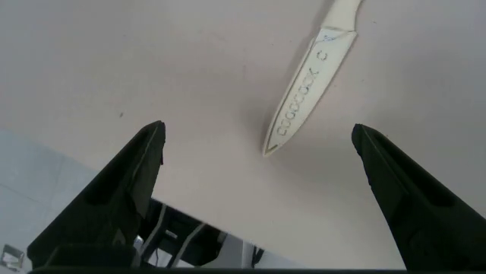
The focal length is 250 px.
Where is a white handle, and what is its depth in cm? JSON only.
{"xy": [339, 18], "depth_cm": 18.4}
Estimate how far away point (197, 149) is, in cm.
21.0
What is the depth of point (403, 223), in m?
0.09
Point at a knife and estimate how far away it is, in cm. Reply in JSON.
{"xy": [329, 46], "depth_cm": 18.6}
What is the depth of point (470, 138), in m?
0.19
